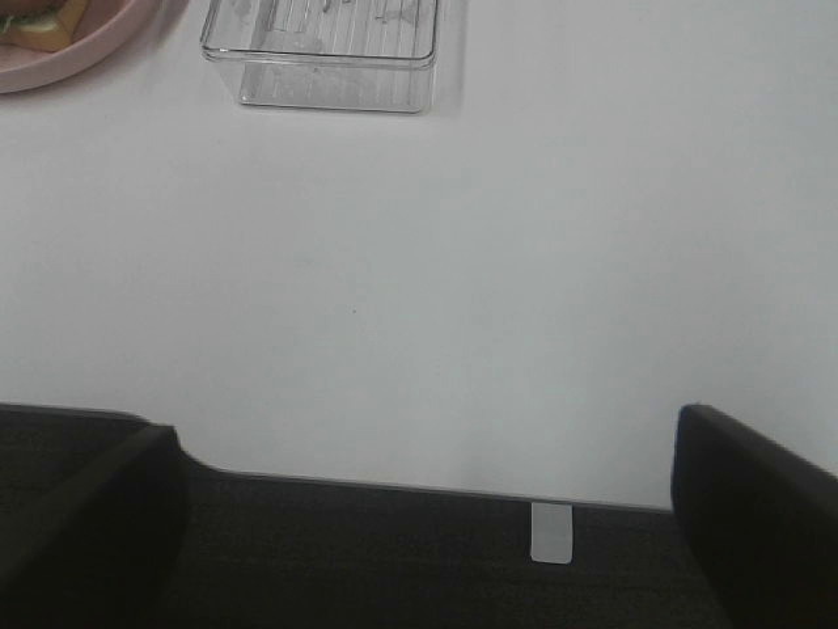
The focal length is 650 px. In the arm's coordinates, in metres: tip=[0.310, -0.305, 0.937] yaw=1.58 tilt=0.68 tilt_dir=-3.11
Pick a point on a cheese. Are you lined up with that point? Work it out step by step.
Cheese: at (47, 33)
Where the gripper would land, going straight down: (414, 491)
Error right in the picture ≈ -0.229 m
Error up in the picture ≈ 0.276 m
Picture right, in the arm's axes = (cos(yaw), sin(yaw)) = (cos(1.58), sin(1.58)) = (-0.009, 1.000)
Picture up, in the arm's axes = (-sin(yaw), cos(yaw)) = (-1.000, -0.009)
Move = error right * picture right + error up * picture up = -0.229 * (-0.009, 1.000) + 0.276 * (-1.000, -0.009) = (-0.274, -0.231) m
Target = tip + move = (0.310, -0.305) + (-0.274, -0.231) = (0.036, -0.536) m
Distance to move = sqrt((-0.274)^2 + (-0.231)^2) = 0.358 m
Lined up (within 0.02 m)? 0.358 >= 0.02, so no
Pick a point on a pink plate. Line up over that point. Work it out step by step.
Pink plate: at (111, 22)
Where the gripper would land, going straight down: (414, 491)
Error right in the picture ≈ -0.185 m
Error up in the picture ≈ 0.277 m
Picture right, in the arm's axes = (cos(yaw), sin(yaw)) = (cos(1.58), sin(1.58)) = (-0.009, 1.000)
Picture up, in the arm's axes = (-sin(yaw), cos(yaw)) = (-1.000, -0.009)
Move = error right * picture right + error up * picture up = -0.185 * (-0.009, 1.000) + 0.277 * (-1.000, -0.009) = (-0.275, -0.187) m
Target = tip + move = (0.310, -0.305) + (-0.275, -0.187) = (0.035, -0.492) m
Distance to move = sqrt((-0.275)^2 + (-0.187)^2) = 0.333 m
Lined up to begin with (within 0.02 m)? 0.333 >= 0.02, so no
